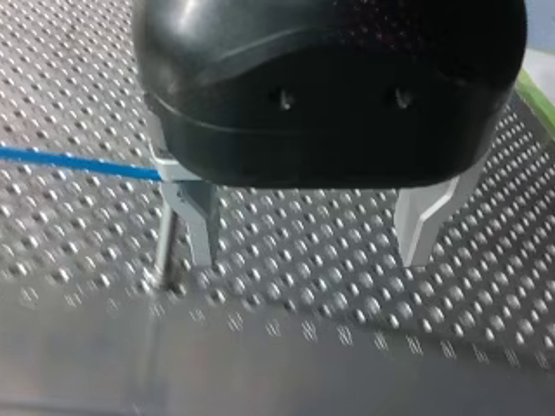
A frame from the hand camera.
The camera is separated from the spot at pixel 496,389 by 27.9 cm.
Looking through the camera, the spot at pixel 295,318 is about 28.2 cm away.
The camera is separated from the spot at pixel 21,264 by 26.5 cm.
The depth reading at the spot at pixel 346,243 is 34.4 cm.
